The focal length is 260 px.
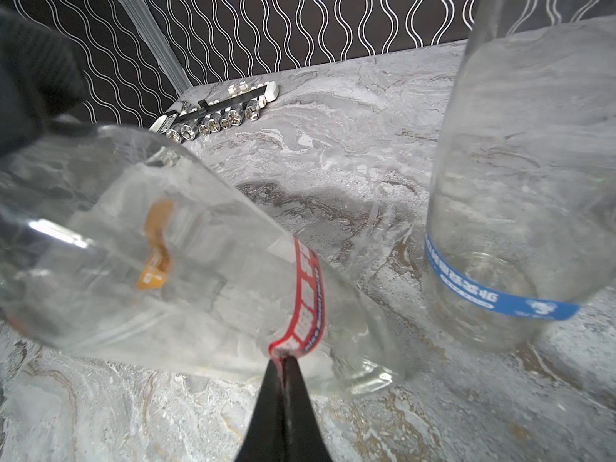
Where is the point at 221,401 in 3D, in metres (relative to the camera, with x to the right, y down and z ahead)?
(-0.073, 0.133, 0.213)

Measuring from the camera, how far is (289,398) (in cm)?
7.4

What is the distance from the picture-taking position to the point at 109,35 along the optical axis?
56.3 centimetres

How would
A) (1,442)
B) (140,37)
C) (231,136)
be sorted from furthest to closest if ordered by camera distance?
(140,37) → (231,136) → (1,442)

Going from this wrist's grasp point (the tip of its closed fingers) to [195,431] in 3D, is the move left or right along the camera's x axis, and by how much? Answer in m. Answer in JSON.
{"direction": "left", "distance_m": 0.083}

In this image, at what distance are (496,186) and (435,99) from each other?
0.312m

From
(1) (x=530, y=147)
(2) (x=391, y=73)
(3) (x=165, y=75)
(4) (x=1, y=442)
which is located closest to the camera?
(1) (x=530, y=147)

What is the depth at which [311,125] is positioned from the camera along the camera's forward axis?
407 mm

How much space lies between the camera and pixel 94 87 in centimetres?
55.0

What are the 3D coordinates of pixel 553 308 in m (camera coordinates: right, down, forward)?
(0.104, 0.031, 0.121)

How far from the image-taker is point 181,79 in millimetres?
716

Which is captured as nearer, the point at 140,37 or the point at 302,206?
the point at 302,206

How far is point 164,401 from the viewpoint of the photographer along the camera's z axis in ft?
0.734

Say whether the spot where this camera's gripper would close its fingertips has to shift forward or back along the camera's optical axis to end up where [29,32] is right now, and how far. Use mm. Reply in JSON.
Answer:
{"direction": "back", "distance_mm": 39}

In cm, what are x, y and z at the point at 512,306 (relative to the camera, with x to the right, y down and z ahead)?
(9.4, 3.3, 13.0)

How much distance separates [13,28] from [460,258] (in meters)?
0.173

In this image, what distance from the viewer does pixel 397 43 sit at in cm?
48.9

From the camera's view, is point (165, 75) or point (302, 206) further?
point (165, 75)

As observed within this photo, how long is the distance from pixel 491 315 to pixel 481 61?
0.371 feet

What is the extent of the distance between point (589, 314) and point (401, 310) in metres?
0.113

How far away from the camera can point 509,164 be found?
0.305ft

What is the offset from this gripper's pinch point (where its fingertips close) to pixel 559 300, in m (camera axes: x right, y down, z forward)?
(0.111, -0.023, 0.021)

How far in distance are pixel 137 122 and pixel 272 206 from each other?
57.3 centimetres

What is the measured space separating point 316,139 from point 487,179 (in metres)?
0.305

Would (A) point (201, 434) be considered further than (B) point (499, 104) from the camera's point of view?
Yes

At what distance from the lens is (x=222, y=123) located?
0.481 metres

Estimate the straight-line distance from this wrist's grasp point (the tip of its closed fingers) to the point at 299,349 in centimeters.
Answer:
0.9
